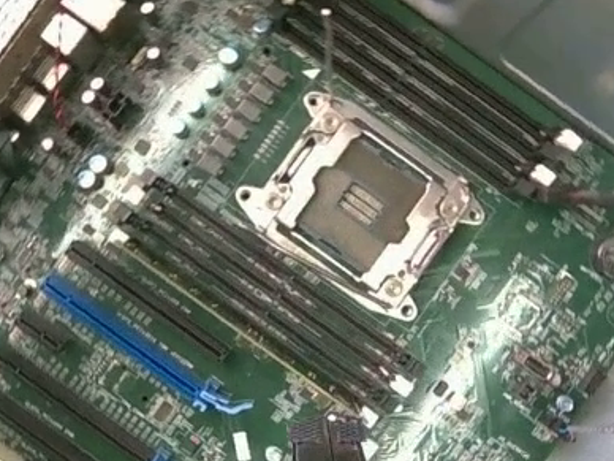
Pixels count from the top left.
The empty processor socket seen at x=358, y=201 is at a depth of 301 millimeters.
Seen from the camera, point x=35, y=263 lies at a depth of 297 millimeters.
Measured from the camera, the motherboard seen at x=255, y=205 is 298 millimeters away.
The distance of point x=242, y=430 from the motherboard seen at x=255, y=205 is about 108 millimeters.
